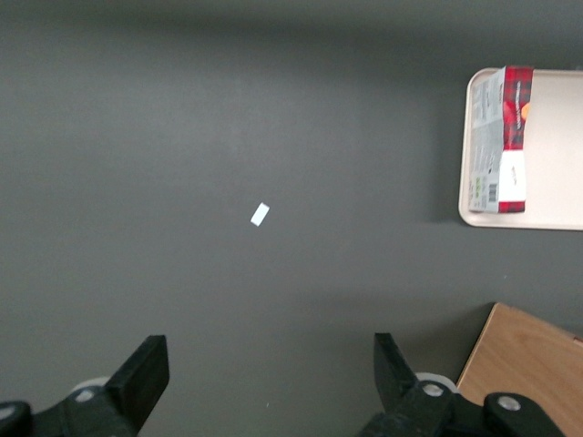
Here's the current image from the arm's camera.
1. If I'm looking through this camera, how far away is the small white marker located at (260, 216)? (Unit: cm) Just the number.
62
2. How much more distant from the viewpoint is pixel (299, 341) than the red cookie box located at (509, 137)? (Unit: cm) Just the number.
13
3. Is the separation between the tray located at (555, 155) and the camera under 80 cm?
yes
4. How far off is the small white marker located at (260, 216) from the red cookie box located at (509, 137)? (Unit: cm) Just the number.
40
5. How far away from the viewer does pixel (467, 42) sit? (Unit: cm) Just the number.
59
